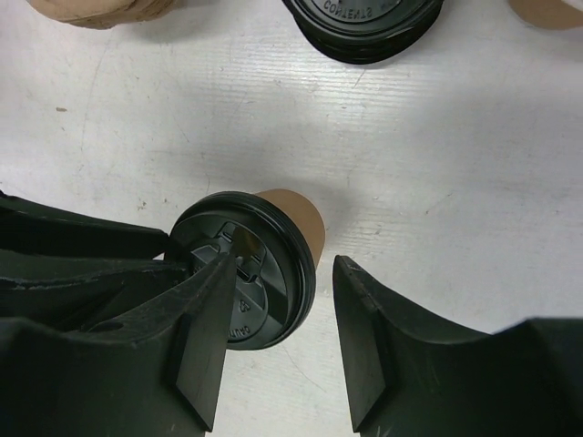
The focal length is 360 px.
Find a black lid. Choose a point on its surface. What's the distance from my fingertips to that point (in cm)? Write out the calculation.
Where the fingertips would meet: pixel (282, 262), depth ≈ 14.9 cm
Black lid: pixel (276, 270), depth ≈ 17.4 cm
Ahead = object depth − fingertip depth = 17.4 − 14.9 = 2.5 cm
Right of the fingertips ≈ -0.3 cm
Down from the fingertips ≈ 0.7 cm
Straight-line distance = √(ahead² + right² + down²) = √(2.5² + (-0.3)² + 0.7²) = 2.6 cm
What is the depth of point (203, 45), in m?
0.262
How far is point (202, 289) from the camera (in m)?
0.101
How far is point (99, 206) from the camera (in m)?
0.337
